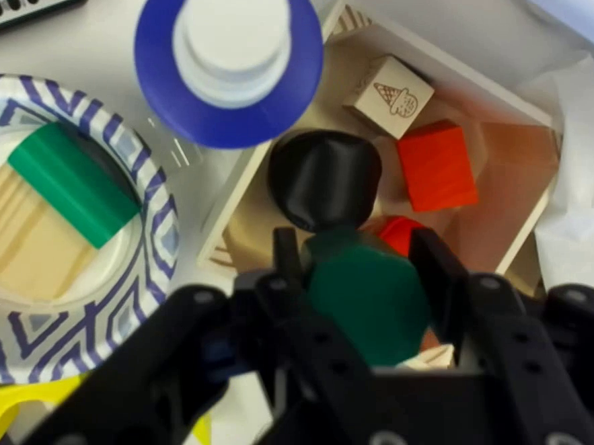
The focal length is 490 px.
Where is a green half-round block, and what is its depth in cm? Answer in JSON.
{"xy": [72, 187], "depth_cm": 23.9}
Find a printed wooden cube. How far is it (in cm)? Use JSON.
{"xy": [393, 97], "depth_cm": 24.8}
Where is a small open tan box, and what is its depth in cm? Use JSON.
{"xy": [453, 67], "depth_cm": 22.0}
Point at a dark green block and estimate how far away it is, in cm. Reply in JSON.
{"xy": [369, 297], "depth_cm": 14.5}
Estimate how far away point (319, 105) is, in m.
0.273
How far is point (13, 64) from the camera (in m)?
0.256
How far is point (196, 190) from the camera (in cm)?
27.9
